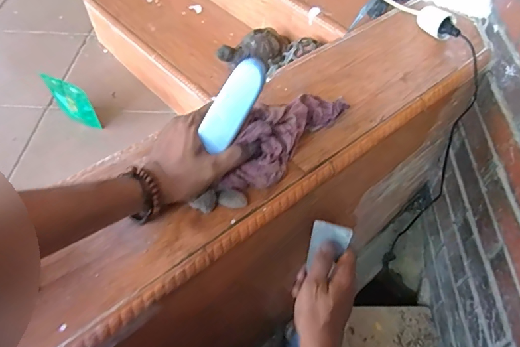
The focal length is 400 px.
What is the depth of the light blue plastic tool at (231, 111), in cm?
42.0
